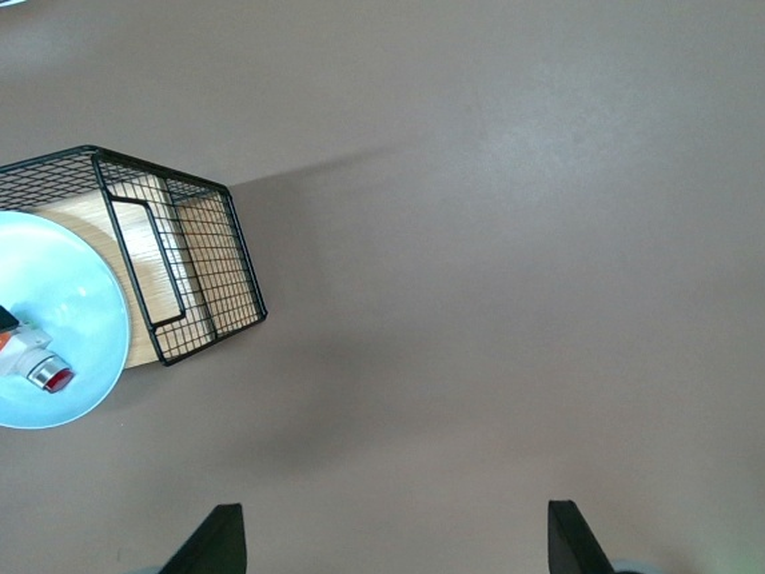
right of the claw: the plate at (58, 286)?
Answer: No
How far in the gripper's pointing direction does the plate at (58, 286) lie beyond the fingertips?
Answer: To be level with the plate at (58, 286), the gripper must still advance 28.7 centimeters.
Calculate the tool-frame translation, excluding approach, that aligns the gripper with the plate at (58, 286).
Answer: To center the plate at (58, 286) on the tool axis, the gripper moves 30.6 centimeters left and 5.8 centimeters up.
